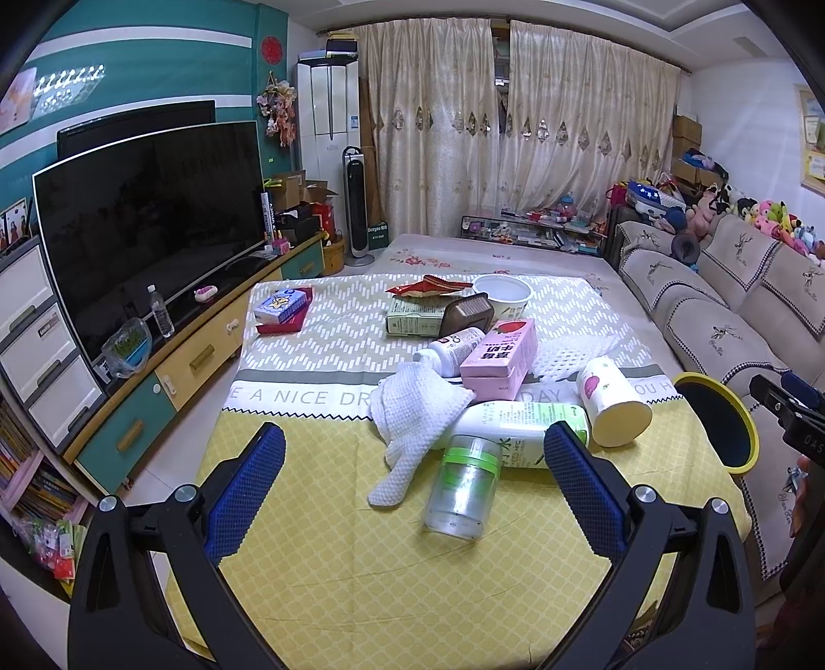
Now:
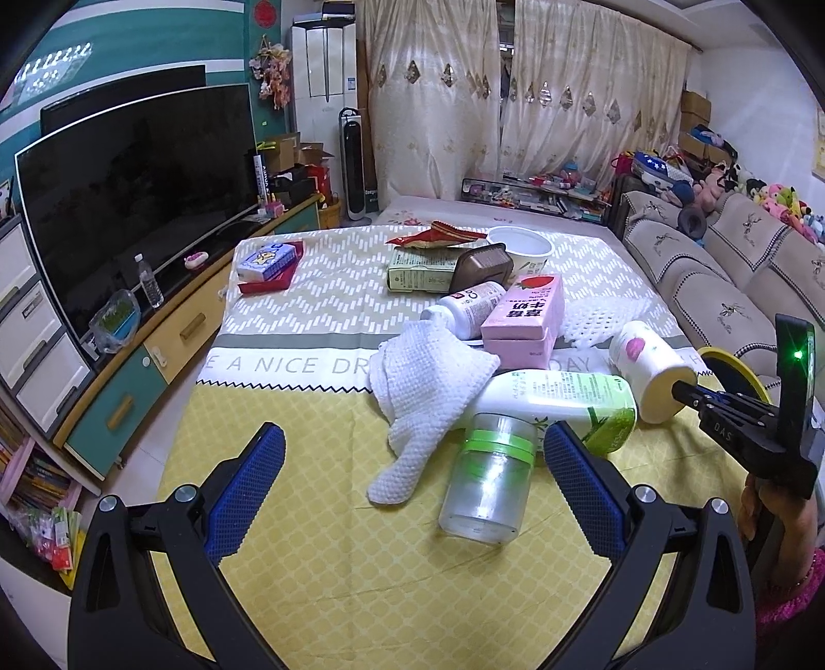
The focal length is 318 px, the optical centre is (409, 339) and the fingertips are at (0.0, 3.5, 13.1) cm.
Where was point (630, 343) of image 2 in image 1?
[588, 380]
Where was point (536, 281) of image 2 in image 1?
[510, 326]
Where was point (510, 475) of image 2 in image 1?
[479, 483]
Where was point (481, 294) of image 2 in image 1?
[463, 339]
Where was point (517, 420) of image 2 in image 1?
[485, 440]
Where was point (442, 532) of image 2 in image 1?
[427, 529]
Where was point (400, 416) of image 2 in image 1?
[395, 438]
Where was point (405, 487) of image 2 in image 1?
[397, 492]
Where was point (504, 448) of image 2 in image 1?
[475, 461]
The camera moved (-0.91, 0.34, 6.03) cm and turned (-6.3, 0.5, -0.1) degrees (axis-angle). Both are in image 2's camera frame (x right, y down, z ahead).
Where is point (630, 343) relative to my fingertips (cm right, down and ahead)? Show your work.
In image 1: (588, 380)
Lens distortion: too large to triangulate
Depth ≈ 23.1 cm
Right of the camera ≈ 19.5 cm
Down from the camera ≈ 0.3 cm
Offset = (right, down, depth) − fingertips = (19.5, 0.3, 23.1) − (0.0, 3.5, 13.1) = (19.5, -3.2, 10.0) cm
Would the fingertips close on that exact spot? no
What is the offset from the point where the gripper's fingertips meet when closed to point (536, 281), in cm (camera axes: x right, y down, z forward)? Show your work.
In image 1: (510, 326)
Lens distortion: too large to triangulate
Depth ≈ 28.5 cm
Right of the camera ≈ 12.2 cm
Down from the camera ≈ -5.6 cm
Offset = (right, down, depth) − fingertips = (12.2, -5.6, 28.5) − (0.0, 3.5, 13.1) = (12.2, -9.1, 15.4) cm
Would the fingertips close on that exact spot? no
